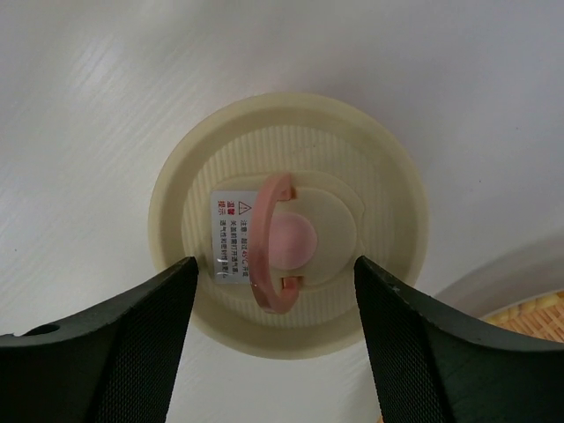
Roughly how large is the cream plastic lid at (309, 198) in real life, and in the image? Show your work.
Physical size ≈ 10.8 cm
Edges: (192, 322), (379, 125)
Apparent size = sqrt((379 - 192)^2 + (322 - 125)^2) = 272 px
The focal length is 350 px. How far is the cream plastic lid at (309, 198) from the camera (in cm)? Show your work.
Distance = focal length * physical size / apparent size = 350 * 10.8 / 272 = 13.9 cm
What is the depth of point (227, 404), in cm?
24.7
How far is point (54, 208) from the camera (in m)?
0.210
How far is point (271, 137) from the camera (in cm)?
13.1
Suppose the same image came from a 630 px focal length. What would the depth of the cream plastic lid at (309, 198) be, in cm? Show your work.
Distance = focal length * physical size / apparent size = 630 * 10.8 / 272 = 25.0 cm
